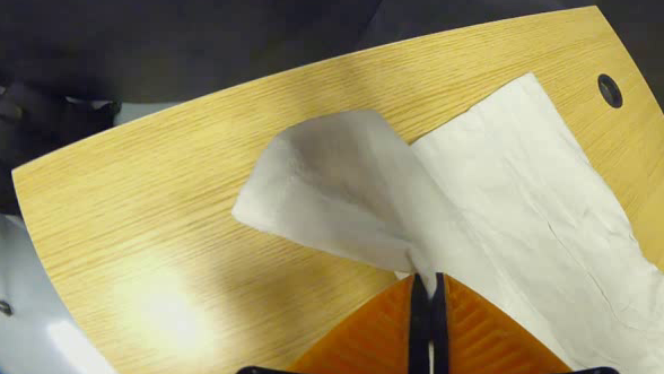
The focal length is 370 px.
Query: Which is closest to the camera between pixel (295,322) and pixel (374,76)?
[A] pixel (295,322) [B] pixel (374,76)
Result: A
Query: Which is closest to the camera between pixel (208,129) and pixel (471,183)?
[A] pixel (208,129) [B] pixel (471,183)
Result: A
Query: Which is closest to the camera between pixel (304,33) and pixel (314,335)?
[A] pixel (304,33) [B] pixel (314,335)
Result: B
